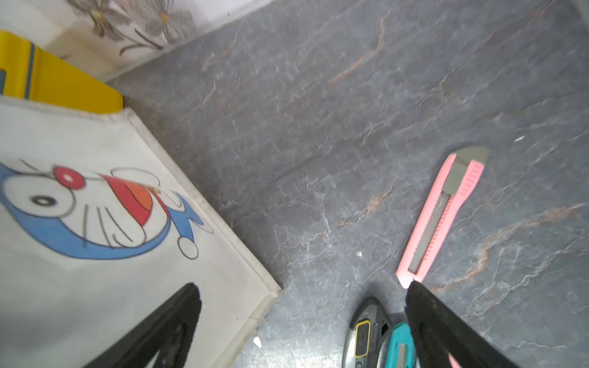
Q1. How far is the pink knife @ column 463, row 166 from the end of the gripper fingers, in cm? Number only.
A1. 22.1

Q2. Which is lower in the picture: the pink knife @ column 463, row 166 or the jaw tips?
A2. the jaw tips

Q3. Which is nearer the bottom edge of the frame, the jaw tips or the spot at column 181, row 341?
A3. the spot at column 181, row 341

